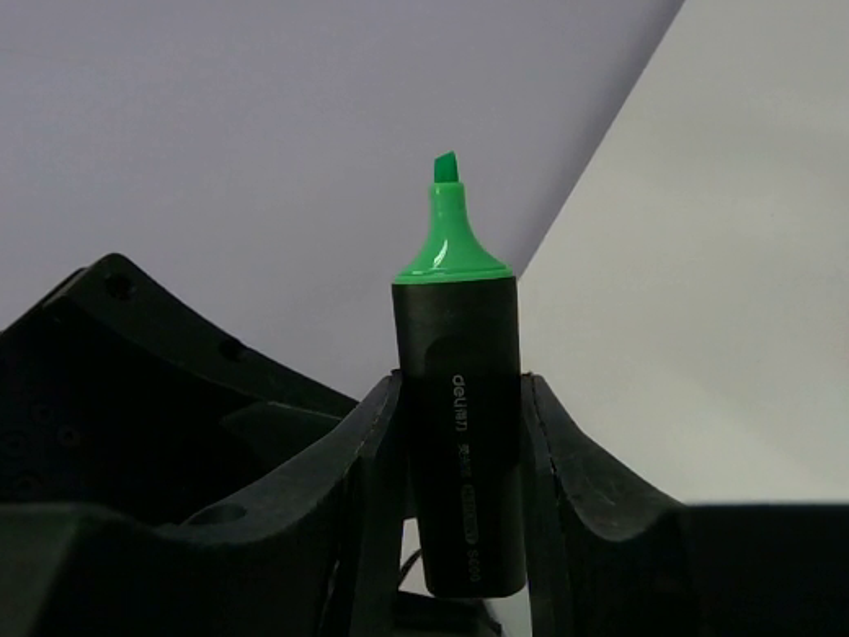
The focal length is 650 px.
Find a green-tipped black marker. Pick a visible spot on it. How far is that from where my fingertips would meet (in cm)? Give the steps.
Where the fingertips would meet: pixel (467, 392), depth ≈ 14.9 cm
Green-tipped black marker: pixel (456, 304), depth ≈ 13.5 cm
Forward = object depth - fingertip depth = 13.5 - 14.9 = -1.4 cm
Right of the fingertips ≈ -0.2 cm
Down from the fingertips ≈ -2.0 cm
Straight-line distance = sqrt(forward^2 + right^2 + down^2) = sqrt((-1.4)^2 + (-0.2)^2 + (-2.0)^2) = 2.4 cm
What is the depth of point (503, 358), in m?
0.139
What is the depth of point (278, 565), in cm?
5.1
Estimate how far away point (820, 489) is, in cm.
31.2
